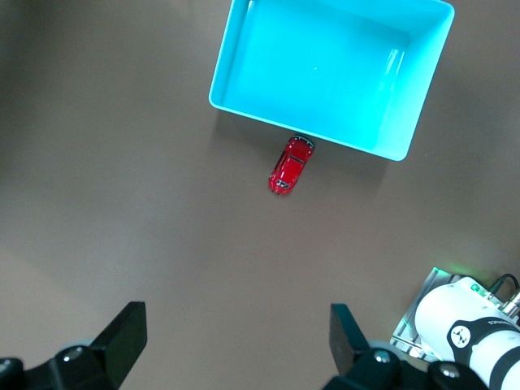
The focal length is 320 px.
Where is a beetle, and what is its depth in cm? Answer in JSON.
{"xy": [291, 165], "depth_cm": 51.2}
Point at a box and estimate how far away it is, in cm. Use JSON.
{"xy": [333, 74], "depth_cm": 50.8}
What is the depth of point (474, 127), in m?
0.532
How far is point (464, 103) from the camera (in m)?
0.524
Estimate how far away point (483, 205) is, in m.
0.561
